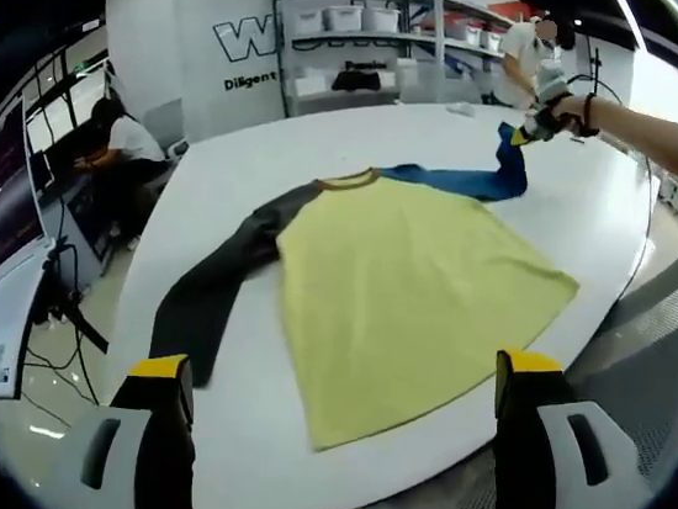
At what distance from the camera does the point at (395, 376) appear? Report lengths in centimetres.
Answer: about 22.1 centimetres
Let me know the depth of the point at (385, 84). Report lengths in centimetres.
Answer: about 200.7 centimetres
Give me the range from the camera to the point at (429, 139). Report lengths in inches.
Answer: about 27.1 inches
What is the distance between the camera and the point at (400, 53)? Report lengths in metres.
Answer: about 2.358 metres
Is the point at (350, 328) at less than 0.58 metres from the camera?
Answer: yes
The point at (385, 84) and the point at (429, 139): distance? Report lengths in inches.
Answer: about 70.9 inches
